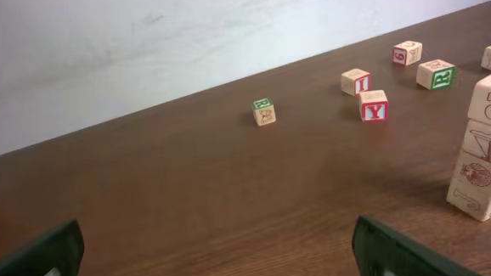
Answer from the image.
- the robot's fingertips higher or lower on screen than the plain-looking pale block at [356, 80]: lower
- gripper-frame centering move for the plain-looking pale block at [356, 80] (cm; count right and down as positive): [20.8, 3.8]
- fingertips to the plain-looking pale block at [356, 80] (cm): 40.3
